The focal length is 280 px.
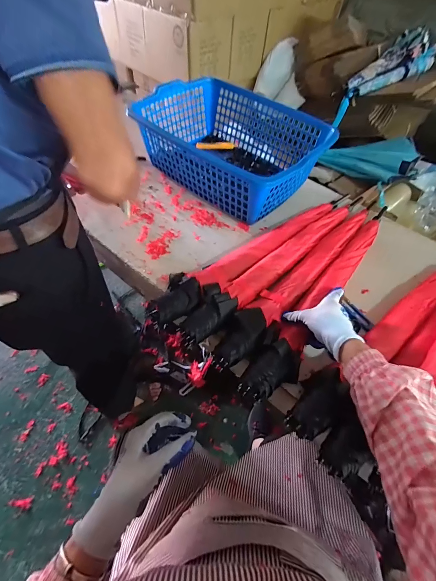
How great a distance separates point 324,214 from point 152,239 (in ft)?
1.456

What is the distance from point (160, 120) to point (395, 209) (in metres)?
1.098

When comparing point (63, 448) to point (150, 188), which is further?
point (63, 448)

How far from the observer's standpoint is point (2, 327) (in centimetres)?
46.0

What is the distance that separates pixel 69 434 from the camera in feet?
3.398

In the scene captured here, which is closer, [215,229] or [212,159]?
[212,159]

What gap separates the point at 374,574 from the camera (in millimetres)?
395

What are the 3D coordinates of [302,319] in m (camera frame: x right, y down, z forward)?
(0.146, 0.050, 0.478)

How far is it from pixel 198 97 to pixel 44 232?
0.684 metres

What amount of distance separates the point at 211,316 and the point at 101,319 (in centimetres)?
30.1

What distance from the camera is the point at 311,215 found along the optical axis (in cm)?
70.3

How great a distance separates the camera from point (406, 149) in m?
1.292

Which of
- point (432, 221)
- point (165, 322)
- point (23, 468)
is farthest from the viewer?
point (432, 221)

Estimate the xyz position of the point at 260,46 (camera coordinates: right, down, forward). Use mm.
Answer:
(203, -1178, 1331)

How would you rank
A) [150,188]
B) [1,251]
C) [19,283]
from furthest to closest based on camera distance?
[150,188] → [19,283] → [1,251]

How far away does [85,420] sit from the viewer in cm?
106.2

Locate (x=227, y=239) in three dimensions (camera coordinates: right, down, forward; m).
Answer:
(0.025, -0.127, 0.694)

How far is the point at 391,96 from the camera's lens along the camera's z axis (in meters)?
1.206

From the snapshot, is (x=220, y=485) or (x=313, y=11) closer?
(x=220, y=485)

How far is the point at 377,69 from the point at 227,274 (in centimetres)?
143.0

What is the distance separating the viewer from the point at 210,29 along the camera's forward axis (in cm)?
112.3

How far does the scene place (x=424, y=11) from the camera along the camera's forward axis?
59.21 inches

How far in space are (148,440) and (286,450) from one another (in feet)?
1.337
